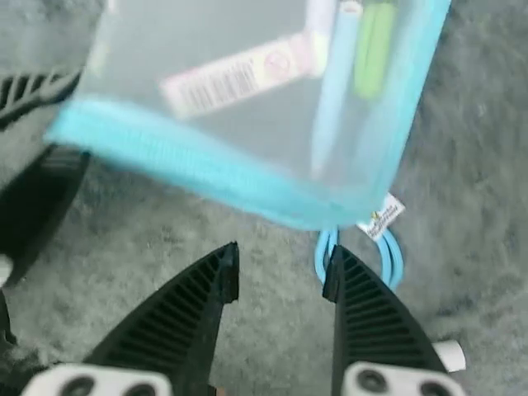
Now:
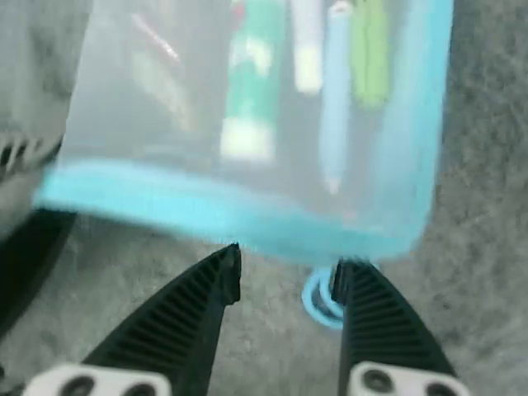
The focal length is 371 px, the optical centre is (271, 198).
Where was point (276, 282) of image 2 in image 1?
[288, 248]
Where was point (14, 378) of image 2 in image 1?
[25, 347]
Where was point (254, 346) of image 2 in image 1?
[265, 315]
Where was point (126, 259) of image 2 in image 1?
[136, 223]
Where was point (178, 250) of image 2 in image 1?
[188, 214]
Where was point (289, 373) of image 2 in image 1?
[301, 342]
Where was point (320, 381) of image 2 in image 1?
[332, 351]
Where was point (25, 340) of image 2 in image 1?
[35, 306]
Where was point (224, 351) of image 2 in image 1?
[235, 319]
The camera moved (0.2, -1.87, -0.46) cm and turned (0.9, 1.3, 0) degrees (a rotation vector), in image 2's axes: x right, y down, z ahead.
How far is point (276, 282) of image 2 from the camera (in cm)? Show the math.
Same point in image 1: (288, 248)
Lens distortion: small
Without the rotation = (288, 248) rotated by (-0.9, -1.3, 0) degrees = (280, 254)
Shift in y = 254 − 282 = -28 px
Pixels from centre = 254 − 198 = 56 px
Depth = (focal length × move down − pixels from centre × move ahead) ÷ shift = (371 × (-1.87) − 56 × (-0.46)) ÷ (-28) = (-693.77 − (-25.76)) ÷ (-28) = -668.01 ÷ (-28) = 23.9 cm
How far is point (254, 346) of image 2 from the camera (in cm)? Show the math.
Same point in image 1: (265, 315)
Lens distortion: small
Without the rotation = (265, 315) rotated by (-0.9, -1.3, 0) degrees = (257, 322)
Shift in y = 322 − 346 = -24 px
Pixels from centre = 322 − 198 = 124 px
Depth = (focal length × move down − pixels from centre × move ahead) ÷ shift = (371 × (-1.87) − 124 × (-0.46)) ÷ (-24) = (-693.77 − (-57.04)) ÷ (-24) = -636.73 ÷ (-24) = 26.5 cm
